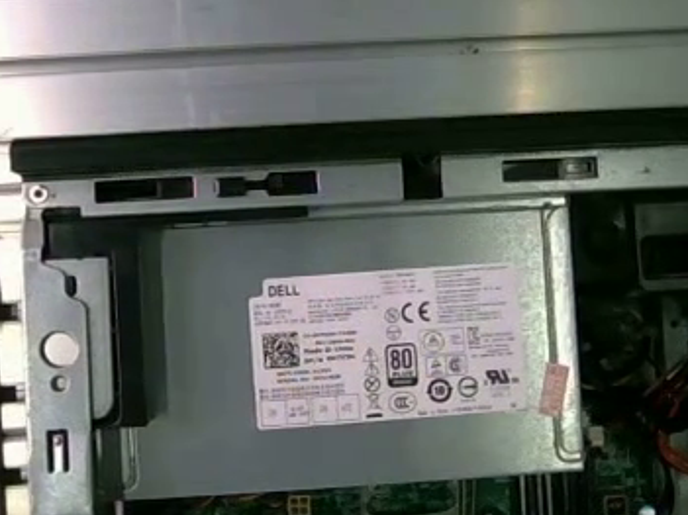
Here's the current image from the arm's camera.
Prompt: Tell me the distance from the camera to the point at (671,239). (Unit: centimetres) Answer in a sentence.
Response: It's roughly 23.7 cm from the lens.

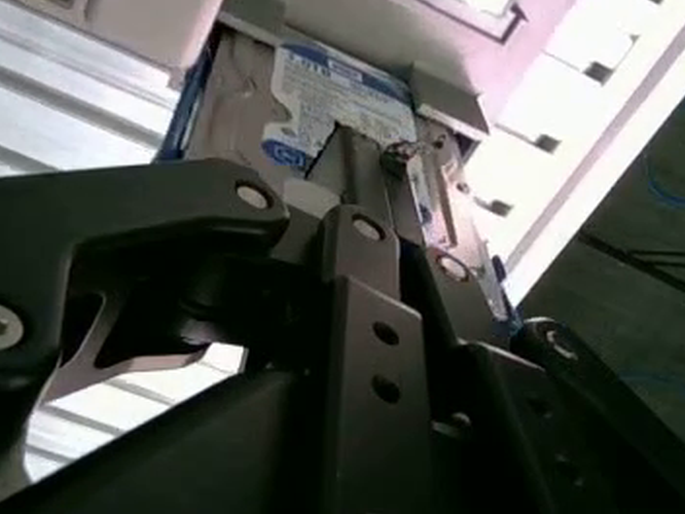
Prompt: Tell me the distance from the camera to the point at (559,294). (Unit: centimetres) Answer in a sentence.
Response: It's roughly 147.5 cm from the lens.

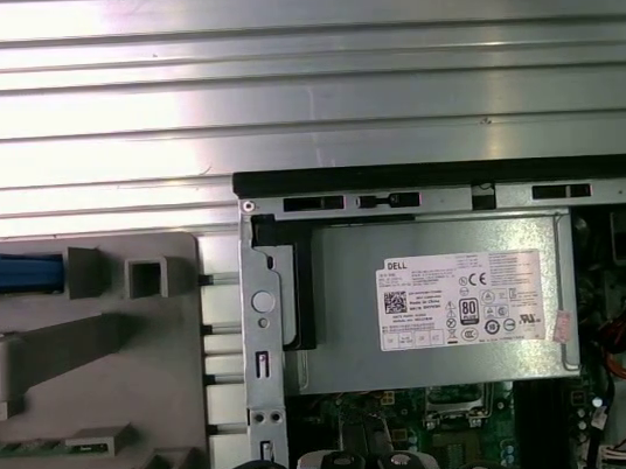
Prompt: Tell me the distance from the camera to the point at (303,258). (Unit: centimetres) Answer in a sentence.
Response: It's roughly 20.1 cm from the lens.

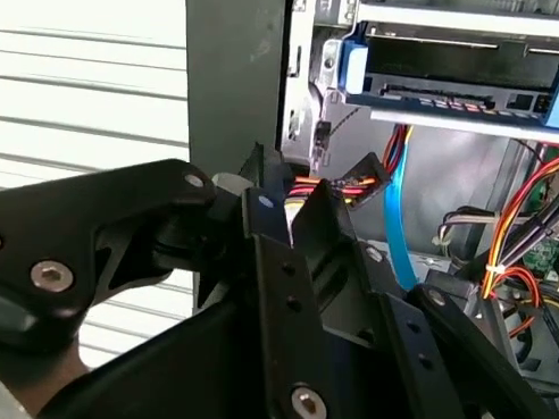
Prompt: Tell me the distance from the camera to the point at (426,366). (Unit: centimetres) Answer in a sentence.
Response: It's roughly 8.5 cm from the lens.

